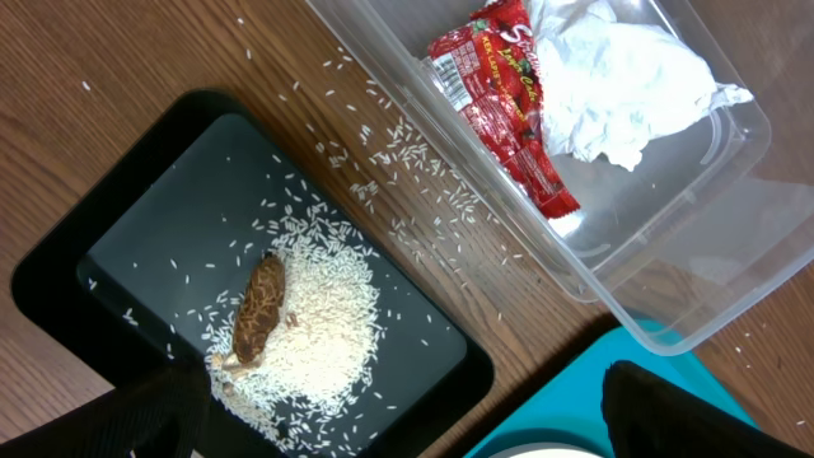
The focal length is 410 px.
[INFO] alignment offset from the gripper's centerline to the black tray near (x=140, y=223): left: 0.184 metres and down: 0.048 metres
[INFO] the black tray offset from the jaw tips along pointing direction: 0.185 metres
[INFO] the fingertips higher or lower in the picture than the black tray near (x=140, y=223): lower
